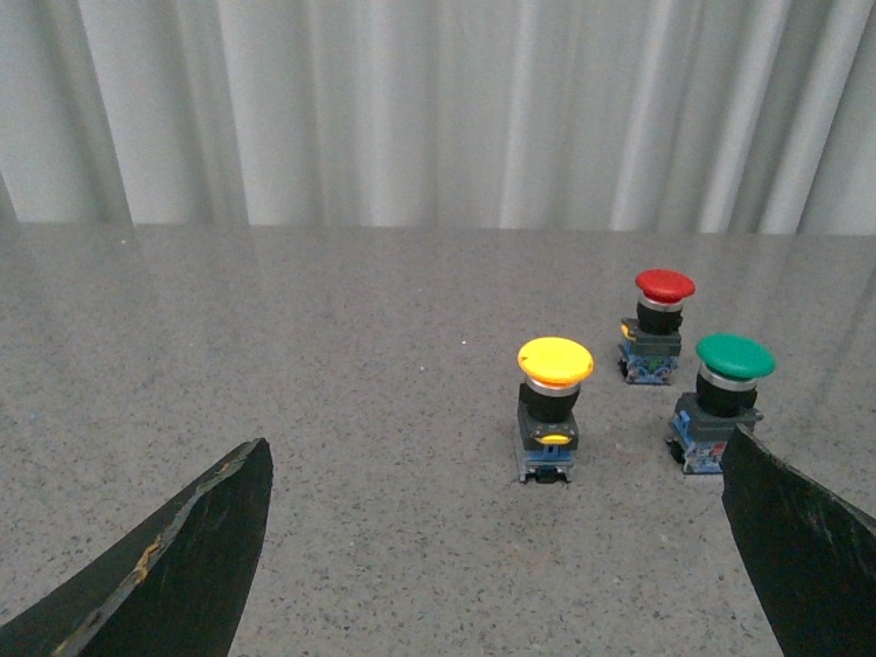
Question: Sweeping the gripper from the image's left edge toward its right edge, which object does it meet first, the yellow cap seen at (555, 362) or the green button seen at (734, 356)?
Answer: The yellow cap.

Question: One statement says the red-capped button seen at (664, 286) is right of the image centre; another says it is left. Which should be rejected, the first or the second?
Answer: The second.

Question: If this photo were flipped horizontally, left to right, would the green button seen at (734, 356) be on the left or right side of the yellow cap seen at (555, 362)?
Answer: Left.

Question: Which side of the image, right or left, is nearer to the red-capped button seen at (664, 286)?
Answer: Right.

